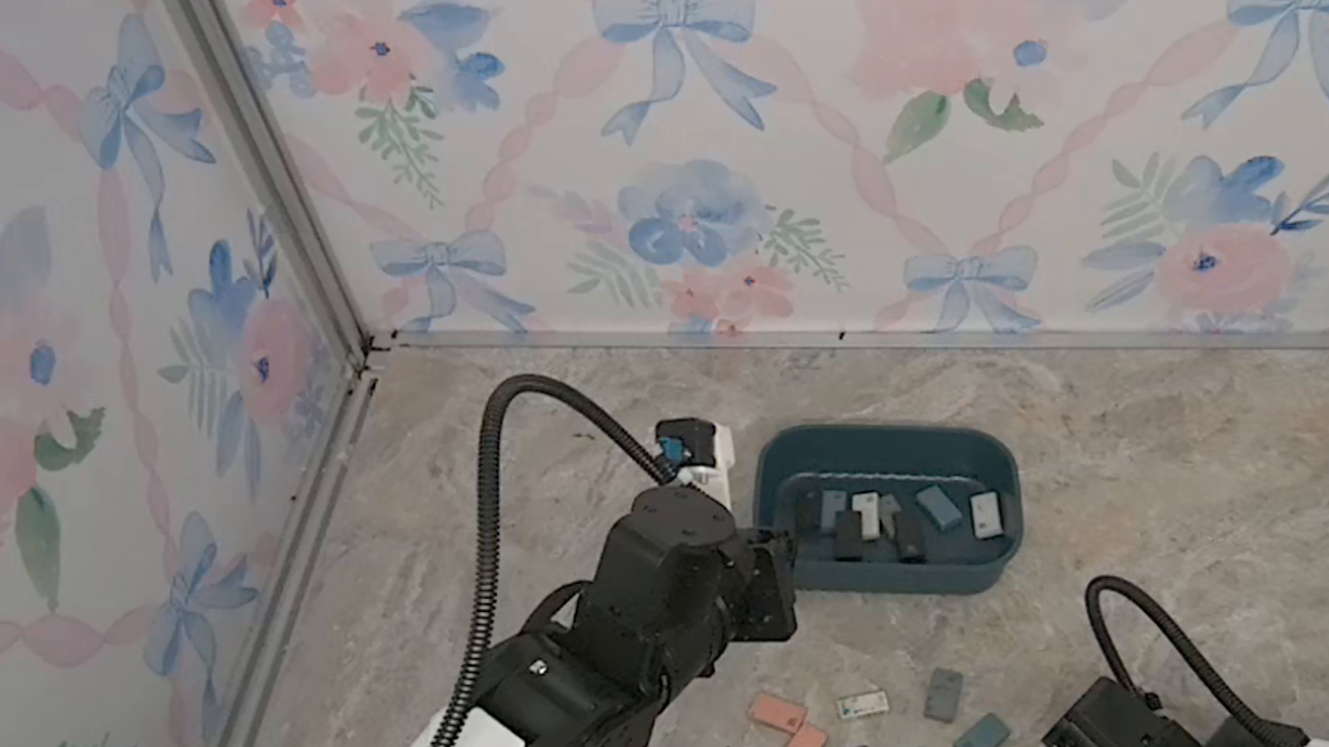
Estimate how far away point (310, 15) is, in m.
0.964
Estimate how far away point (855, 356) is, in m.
1.217
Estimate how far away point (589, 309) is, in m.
1.223
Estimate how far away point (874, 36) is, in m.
0.989
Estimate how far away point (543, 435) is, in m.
1.149
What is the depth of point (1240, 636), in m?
1.002
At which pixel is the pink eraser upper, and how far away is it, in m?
(789, 715), 0.945 m
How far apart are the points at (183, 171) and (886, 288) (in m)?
0.674
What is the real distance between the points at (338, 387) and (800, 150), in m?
0.588
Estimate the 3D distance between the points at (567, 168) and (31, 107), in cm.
44.4
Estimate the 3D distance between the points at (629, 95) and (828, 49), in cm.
19.1
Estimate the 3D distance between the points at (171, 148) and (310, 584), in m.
0.404
